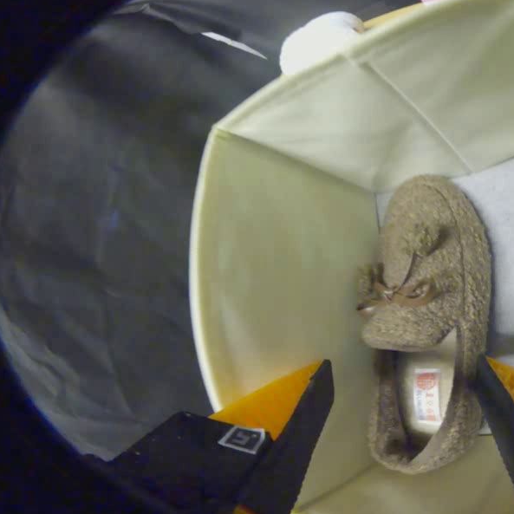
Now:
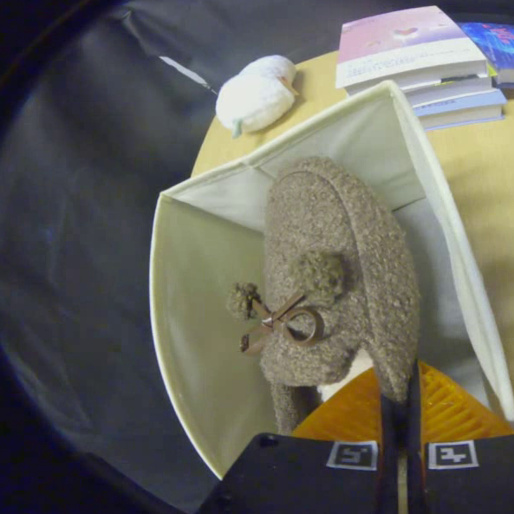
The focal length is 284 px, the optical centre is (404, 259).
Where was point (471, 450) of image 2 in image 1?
on the gripper
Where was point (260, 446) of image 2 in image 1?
on the gripper
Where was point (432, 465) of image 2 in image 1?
on the gripper
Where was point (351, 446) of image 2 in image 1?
on the gripper
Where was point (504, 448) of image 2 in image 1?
on the gripper
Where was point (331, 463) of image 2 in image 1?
on the gripper
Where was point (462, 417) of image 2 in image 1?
on the gripper
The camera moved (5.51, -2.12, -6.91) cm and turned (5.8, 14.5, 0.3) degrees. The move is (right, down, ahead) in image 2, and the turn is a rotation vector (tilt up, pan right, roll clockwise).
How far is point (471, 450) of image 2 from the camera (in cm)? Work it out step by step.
Match in image 1: it moves with the camera, so can't triangulate
Estimated depth ~ 6.1 cm
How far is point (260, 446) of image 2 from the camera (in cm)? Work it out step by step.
Match in image 1: it moves with the camera, so can't triangulate
Estimated depth ~ 5.8 cm
